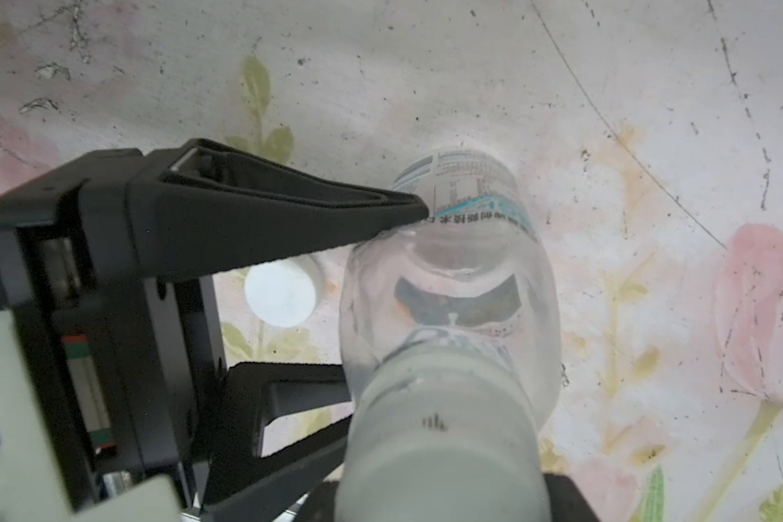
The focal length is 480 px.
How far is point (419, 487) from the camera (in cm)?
8.2
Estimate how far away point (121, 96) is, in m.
0.240
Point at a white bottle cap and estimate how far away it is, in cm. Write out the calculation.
Location: (283, 286)
Edges: (247, 303), (323, 284)
Span in pixels = √((323 - 247)² + (303 - 284)²) = 78 px
Physical span ≈ 4.3 cm
Distance = focal length · physical span / span in pixels = 480 · 4.3 / 78 = 26.5 cm
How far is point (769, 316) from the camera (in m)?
0.256
